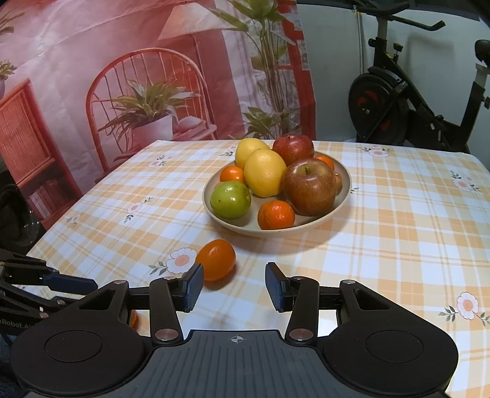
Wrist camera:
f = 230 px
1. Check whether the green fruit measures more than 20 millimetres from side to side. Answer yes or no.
Yes.
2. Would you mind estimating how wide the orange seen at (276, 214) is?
Approx. 38 millimetres.
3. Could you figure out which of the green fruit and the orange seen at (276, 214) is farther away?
The green fruit.
